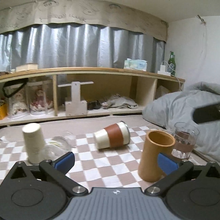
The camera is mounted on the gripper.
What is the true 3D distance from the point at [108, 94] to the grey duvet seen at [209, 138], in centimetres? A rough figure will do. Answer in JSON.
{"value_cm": 80}
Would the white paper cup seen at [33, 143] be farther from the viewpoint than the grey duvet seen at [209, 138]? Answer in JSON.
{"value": false}
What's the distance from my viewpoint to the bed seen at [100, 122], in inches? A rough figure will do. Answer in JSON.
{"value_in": 28}
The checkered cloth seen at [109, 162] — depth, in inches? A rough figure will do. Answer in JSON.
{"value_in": 13}
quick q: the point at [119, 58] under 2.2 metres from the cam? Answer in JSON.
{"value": true}
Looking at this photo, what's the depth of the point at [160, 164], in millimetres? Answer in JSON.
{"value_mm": 124}
